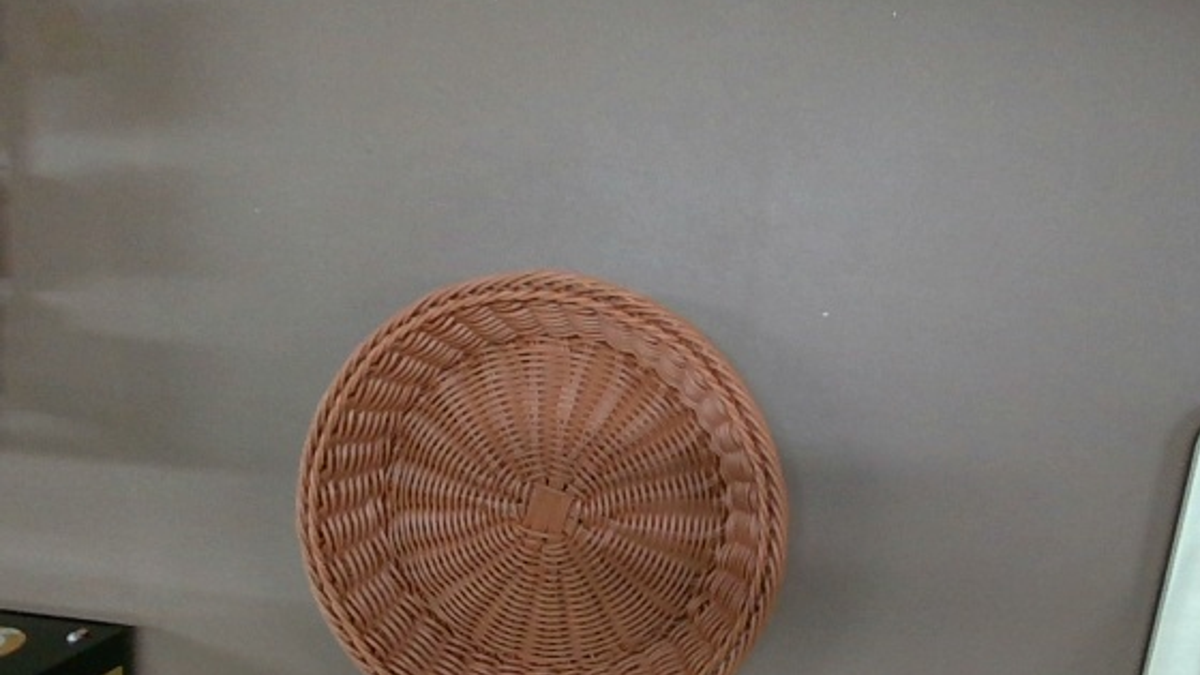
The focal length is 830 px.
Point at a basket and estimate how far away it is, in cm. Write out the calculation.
Pixel: (541, 513)
Edges: (298, 514), (785, 514)
Apparent span = 785 − 298 = 487 px
True span ≈ 28.9 cm
Depth = focal length × true span / apparent span = 830 × 28.9 / 487 = 49.3 cm
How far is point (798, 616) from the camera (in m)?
0.547
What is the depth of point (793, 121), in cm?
50.4
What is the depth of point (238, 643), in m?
0.569
